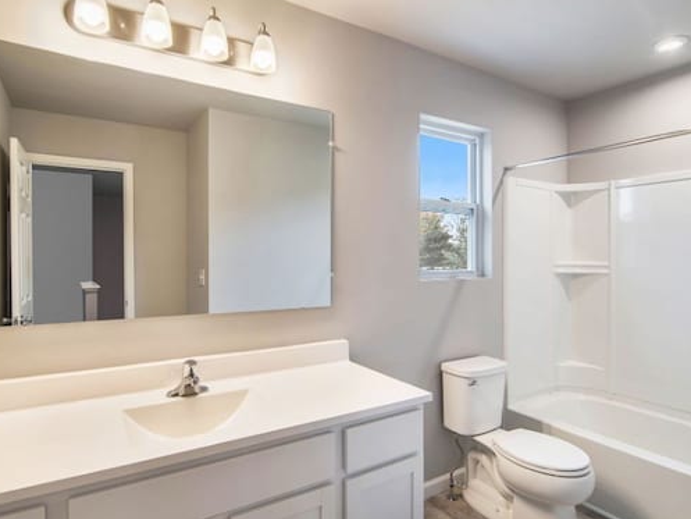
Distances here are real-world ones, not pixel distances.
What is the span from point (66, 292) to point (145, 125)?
2.09 ft

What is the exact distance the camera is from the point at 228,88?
1582mm

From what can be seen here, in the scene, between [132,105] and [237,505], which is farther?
[132,105]

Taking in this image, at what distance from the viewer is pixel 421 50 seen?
220cm

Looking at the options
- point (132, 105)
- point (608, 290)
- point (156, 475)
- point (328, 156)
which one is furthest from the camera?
point (608, 290)

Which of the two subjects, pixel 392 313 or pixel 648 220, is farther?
pixel 648 220

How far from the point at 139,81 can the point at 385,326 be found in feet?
4.92

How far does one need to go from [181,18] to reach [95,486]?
1527mm

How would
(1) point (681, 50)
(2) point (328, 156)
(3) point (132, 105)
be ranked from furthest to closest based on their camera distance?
(1) point (681, 50), (2) point (328, 156), (3) point (132, 105)

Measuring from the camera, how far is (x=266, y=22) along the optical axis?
1.68 metres

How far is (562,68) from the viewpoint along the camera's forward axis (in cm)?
250

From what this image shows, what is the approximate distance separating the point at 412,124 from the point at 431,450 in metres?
1.77

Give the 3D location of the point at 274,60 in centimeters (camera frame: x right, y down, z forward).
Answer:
(-29, -81, 164)

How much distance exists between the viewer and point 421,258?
238 cm

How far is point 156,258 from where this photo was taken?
1429mm

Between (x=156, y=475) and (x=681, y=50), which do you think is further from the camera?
(x=681, y=50)

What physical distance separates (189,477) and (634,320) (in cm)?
281

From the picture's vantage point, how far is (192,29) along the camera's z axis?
4.88 ft

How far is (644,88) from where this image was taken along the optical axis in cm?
268

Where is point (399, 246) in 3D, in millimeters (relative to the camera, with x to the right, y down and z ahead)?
(269, -63, 2106)

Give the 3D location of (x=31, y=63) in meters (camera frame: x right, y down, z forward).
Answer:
(-1.00, -0.62, 1.23)

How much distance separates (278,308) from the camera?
5.59 feet

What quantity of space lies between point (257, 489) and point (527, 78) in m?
2.68
